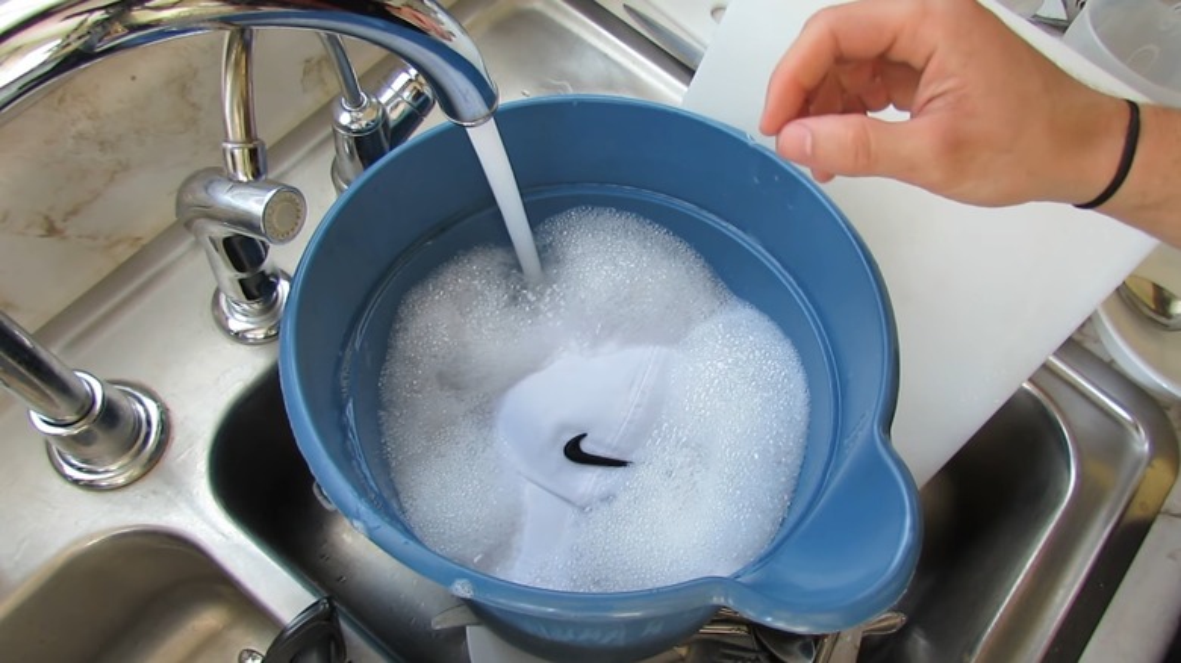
Grasp planning: width of the chrome faucet at pixel <243, 209>? No need to be exact. Answer in a sentence. -> It measures about 69 mm.
please estimate depth for the chrome faucet at pixel <243, 209>
No need to be exact. Tell me briefly. -> About 637 mm from the camera.
Can you tell how far the black bracelet is from the camera? No need to be exact. Tell me briefly. -> 614 mm, roughly.
